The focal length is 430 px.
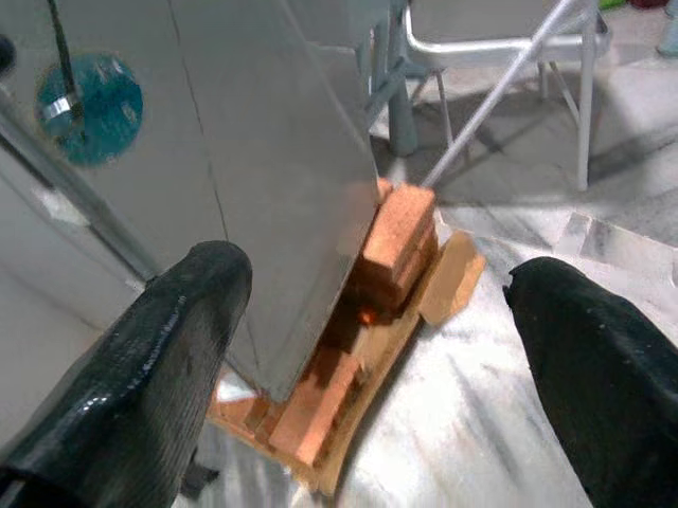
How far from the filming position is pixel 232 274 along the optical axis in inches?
3.66

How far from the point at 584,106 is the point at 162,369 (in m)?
0.95

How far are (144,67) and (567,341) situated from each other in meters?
0.33

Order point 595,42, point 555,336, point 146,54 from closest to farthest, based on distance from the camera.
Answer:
1. point 555,336
2. point 146,54
3. point 595,42

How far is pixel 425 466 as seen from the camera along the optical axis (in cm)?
73.6

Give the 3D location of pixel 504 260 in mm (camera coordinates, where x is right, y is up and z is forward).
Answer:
(361, -23, 924)

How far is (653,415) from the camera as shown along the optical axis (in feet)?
0.19

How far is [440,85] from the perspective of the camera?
3.496ft

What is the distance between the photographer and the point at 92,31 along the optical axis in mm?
272

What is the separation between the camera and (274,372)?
0.60 m

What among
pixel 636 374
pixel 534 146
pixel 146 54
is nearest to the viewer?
pixel 636 374

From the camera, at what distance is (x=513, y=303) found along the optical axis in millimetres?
100

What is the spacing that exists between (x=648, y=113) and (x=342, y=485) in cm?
114.6

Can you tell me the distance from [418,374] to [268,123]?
0.57m

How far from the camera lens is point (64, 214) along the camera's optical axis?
0.32 m

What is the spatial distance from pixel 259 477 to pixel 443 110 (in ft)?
2.88

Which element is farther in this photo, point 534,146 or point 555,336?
point 534,146

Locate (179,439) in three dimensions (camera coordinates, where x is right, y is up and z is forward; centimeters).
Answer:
(-2.6, -3.0, 6.8)

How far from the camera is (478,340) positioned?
0.84m

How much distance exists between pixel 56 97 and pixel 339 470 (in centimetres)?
66.2

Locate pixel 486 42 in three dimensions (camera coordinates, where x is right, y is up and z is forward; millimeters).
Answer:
(269, 377, 769)

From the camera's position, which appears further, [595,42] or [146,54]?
[595,42]
